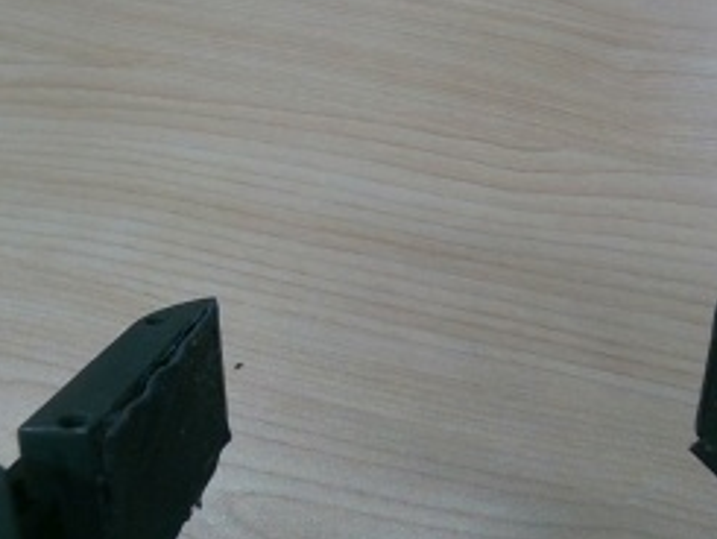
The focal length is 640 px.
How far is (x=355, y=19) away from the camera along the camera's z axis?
0.808 feet

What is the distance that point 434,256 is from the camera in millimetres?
170

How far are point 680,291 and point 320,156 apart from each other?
110 millimetres

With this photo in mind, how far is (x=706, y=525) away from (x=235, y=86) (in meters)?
0.19

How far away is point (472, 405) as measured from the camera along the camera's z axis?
0.14 m

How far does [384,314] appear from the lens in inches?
6.26

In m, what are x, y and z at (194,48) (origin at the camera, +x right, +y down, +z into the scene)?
(-0.060, -0.081, 0.241)

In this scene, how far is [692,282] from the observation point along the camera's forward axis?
157mm

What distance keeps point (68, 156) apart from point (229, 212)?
61 millimetres

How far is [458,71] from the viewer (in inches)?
8.68

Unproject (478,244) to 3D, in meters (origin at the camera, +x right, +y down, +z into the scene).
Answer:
(0.033, -0.007, 0.171)

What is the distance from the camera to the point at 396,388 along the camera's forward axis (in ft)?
0.48

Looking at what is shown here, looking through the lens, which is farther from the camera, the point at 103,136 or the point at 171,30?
the point at 171,30

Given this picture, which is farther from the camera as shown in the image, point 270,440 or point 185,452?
point 270,440

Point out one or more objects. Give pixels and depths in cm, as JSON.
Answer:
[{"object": "wooden table", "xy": [402, 130], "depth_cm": 20.3}]

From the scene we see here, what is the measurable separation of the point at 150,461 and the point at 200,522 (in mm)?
64

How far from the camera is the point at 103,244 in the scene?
182mm

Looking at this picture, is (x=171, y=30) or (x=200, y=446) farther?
(x=171, y=30)
